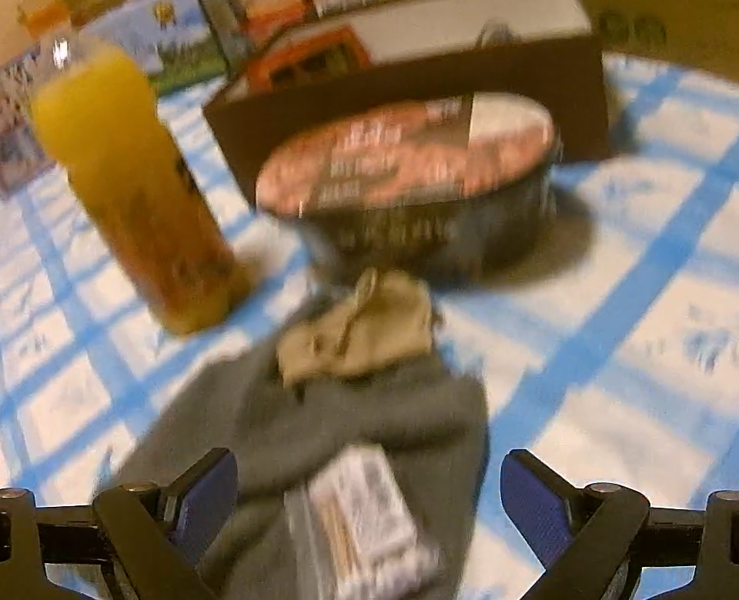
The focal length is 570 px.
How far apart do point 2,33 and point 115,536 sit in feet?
6.187

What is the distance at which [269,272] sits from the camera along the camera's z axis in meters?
0.467

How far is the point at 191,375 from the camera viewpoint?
1.326 ft

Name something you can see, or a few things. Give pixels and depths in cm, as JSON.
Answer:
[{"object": "grey cloth", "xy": [370, 413], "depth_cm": 30.4}, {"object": "beige pouch", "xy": [362, 335], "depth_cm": 34.2}]

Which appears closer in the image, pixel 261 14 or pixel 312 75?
pixel 312 75

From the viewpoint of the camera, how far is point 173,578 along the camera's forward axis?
0.064 meters

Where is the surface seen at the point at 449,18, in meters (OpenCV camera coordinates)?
(0.092, -0.325, 0.603)

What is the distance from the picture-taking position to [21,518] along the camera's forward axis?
0.072 meters

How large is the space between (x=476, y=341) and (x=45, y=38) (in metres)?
0.349

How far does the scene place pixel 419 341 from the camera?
1.109 ft

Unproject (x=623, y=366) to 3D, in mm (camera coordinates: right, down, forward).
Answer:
(141, 36, 298)

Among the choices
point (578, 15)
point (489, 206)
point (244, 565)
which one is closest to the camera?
point (244, 565)

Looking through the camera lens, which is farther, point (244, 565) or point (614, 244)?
point (614, 244)

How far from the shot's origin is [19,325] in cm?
54.7

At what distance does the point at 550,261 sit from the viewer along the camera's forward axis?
0.377 m

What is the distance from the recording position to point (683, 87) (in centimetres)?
49.2

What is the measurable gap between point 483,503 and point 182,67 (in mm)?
963

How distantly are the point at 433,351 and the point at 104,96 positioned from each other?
0.269 m
